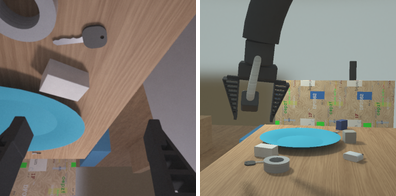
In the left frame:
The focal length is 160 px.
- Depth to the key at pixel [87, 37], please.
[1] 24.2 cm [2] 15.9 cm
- [2]
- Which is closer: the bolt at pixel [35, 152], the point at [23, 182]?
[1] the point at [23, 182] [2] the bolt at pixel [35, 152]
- [2]
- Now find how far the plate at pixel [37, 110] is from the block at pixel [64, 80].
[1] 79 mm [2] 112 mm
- [2]
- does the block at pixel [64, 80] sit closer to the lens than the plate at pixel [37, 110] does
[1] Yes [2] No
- [1]
